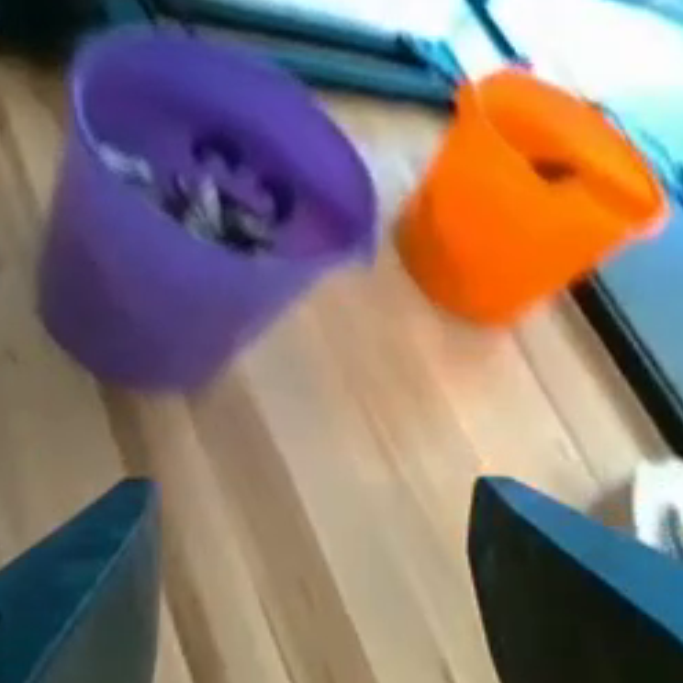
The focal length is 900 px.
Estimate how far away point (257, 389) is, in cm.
47.4
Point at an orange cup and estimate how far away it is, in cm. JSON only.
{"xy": [532, 194], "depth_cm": 51.9}
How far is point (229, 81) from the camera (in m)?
0.446
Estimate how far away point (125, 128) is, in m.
0.437
